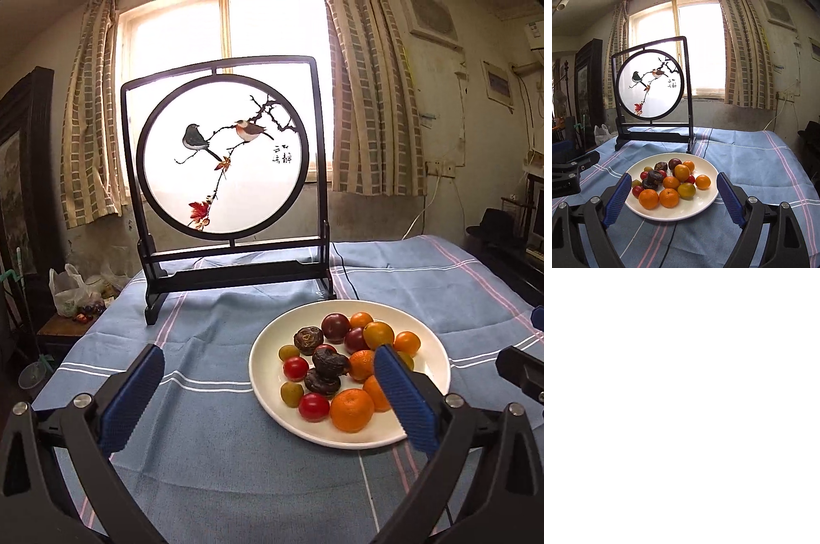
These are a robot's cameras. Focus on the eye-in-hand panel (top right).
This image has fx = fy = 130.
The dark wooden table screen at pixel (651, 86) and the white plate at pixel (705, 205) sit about 18 inches from each other.
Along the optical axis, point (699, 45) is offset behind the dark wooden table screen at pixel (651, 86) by 21 inches.
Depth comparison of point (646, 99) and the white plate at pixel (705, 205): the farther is point (646, 99).
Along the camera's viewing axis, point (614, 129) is 56 inches out.
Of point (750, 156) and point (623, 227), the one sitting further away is point (750, 156).
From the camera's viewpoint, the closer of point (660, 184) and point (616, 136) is point (660, 184).
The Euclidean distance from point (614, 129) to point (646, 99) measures 48 inches.
